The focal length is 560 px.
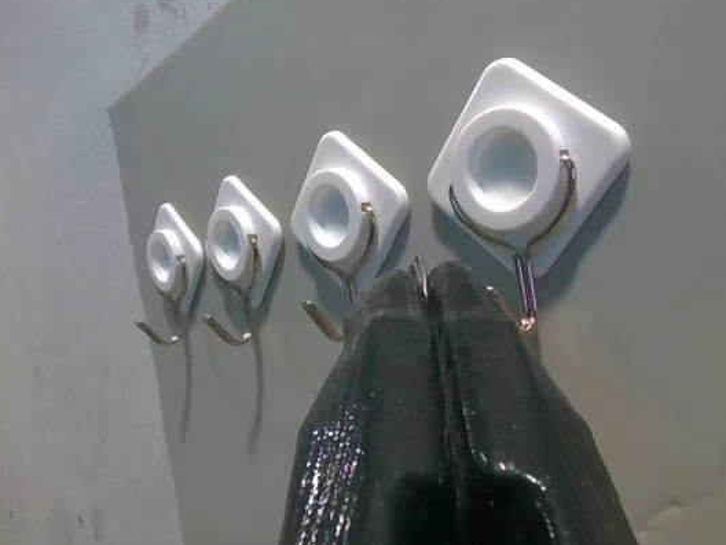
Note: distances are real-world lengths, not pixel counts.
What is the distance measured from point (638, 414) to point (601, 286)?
0.095 ft

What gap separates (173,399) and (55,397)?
22.4cm

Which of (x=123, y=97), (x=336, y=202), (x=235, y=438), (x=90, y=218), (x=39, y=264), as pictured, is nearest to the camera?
(x=336, y=202)

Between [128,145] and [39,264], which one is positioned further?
[39,264]

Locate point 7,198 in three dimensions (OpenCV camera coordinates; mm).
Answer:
(-301, -63, 478)

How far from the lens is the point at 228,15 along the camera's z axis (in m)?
0.210

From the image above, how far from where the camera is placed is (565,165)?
0.116 metres

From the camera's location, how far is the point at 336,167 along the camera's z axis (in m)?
0.169

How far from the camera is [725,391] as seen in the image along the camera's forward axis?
0.350 ft

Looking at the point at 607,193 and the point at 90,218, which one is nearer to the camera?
the point at 607,193

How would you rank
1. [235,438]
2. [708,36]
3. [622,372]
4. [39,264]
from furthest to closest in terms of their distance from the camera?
[39,264], [235,438], [622,372], [708,36]

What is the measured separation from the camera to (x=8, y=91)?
1.446ft

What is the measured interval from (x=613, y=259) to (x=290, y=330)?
0.123 metres

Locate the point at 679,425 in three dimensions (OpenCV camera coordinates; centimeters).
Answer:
(6.6, 3.2, 11.3)

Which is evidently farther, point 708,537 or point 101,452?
point 101,452

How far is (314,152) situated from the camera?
183 millimetres

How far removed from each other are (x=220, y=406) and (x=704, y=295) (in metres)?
0.203

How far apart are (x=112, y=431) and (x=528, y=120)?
0.343 meters

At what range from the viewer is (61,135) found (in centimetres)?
36.5

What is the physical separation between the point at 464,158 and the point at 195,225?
0.480 ft

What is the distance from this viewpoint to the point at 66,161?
0.362m

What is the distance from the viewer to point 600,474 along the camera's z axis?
6.0 centimetres

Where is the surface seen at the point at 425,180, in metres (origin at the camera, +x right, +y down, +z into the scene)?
(0.017, -0.025, 0.151)
